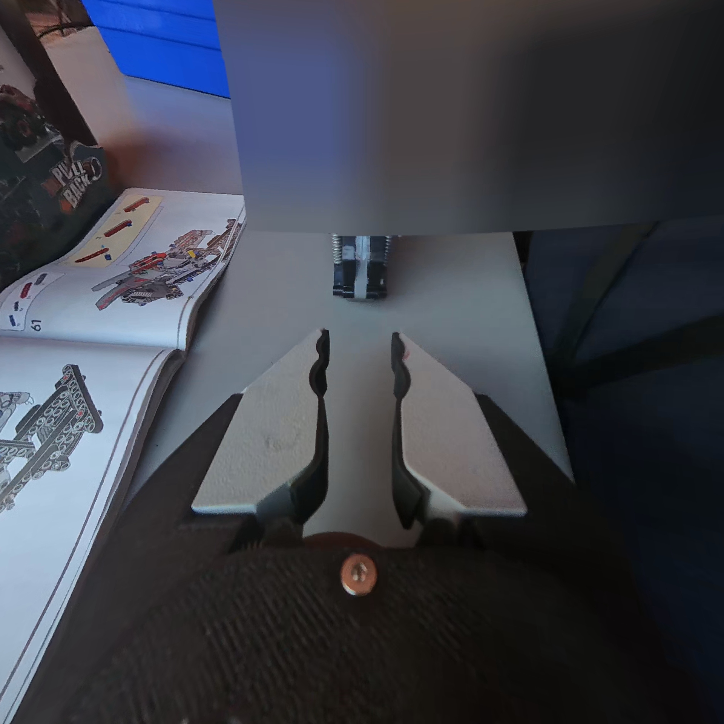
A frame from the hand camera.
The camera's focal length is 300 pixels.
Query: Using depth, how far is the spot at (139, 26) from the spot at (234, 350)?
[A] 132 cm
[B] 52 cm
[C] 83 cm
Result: [B] 52 cm
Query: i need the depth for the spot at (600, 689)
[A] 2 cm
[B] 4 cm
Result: [B] 4 cm
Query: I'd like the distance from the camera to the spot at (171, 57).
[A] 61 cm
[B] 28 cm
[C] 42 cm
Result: [C] 42 cm
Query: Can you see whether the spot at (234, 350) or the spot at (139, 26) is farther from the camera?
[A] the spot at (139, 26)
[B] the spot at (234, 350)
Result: [A] the spot at (139, 26)
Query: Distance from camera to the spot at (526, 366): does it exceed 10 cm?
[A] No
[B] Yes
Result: [B] Yes
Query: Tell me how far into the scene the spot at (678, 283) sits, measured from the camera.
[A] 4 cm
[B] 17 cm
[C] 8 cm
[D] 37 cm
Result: [B] 17 cm
